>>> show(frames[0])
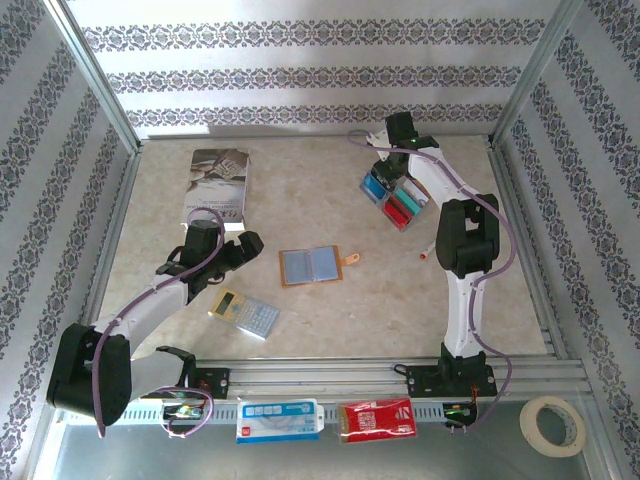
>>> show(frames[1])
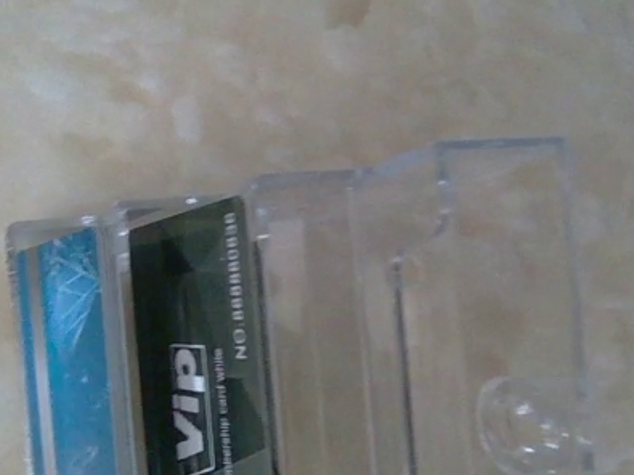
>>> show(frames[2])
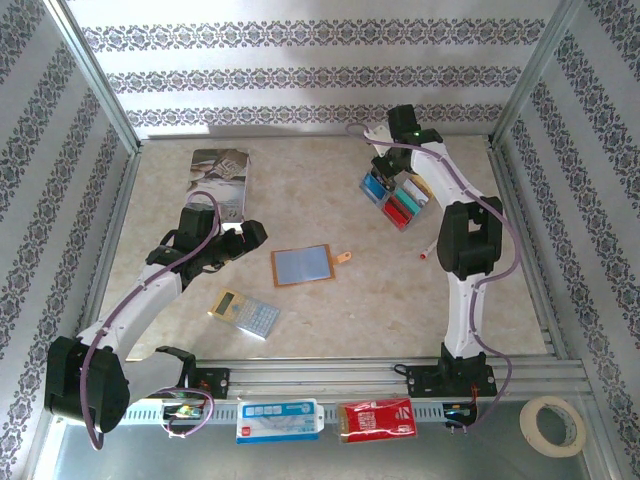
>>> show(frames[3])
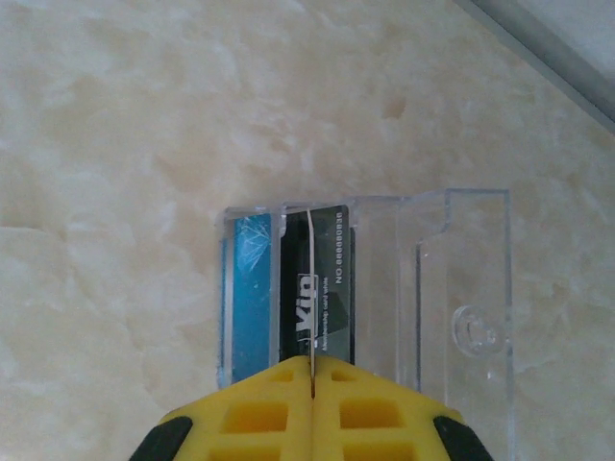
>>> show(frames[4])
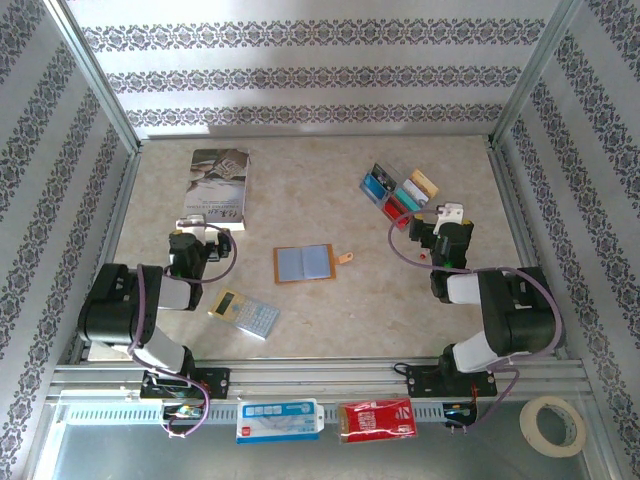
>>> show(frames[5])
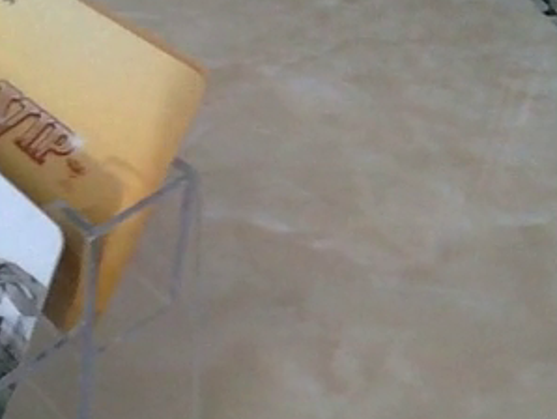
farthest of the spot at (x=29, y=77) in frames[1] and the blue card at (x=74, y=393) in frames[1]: The spot at (x=29, y=77) in frames[1]
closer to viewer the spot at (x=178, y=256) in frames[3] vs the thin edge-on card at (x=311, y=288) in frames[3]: The thin edge-on card at (x=311, y=288) in frames[3]
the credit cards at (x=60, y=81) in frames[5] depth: 0.142 metres
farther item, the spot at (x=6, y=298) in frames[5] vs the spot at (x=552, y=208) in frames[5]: The spot at (x=552, y=208) in frames[5]
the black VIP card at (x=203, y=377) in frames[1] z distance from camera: 0.123 metres
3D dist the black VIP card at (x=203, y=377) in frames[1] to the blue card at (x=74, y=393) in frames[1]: 0.035 metres
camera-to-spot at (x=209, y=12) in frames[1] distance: 0.192 metres
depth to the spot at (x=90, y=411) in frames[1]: 0.133 metres
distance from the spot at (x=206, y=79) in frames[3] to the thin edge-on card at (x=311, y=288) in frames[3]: 0.133 metres
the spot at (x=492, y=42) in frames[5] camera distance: 0.388 metres
